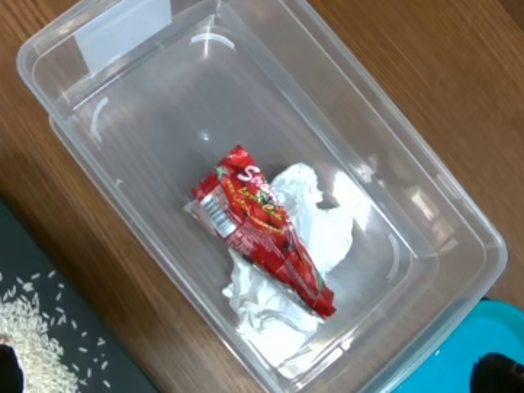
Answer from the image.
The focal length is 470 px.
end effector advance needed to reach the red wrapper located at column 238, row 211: 23.0 centimeters
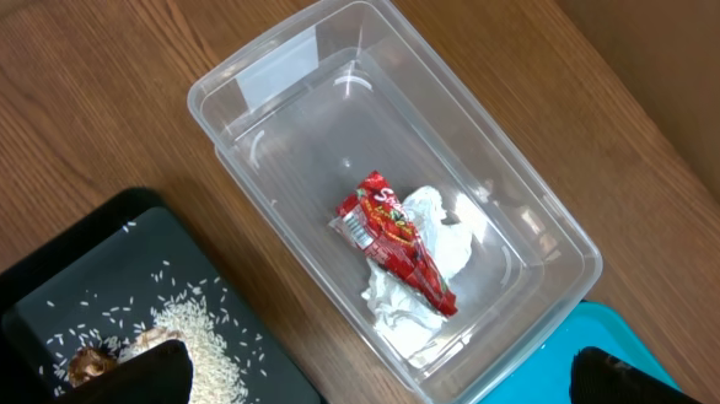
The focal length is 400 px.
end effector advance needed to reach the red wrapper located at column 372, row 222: 23.2 centimeters
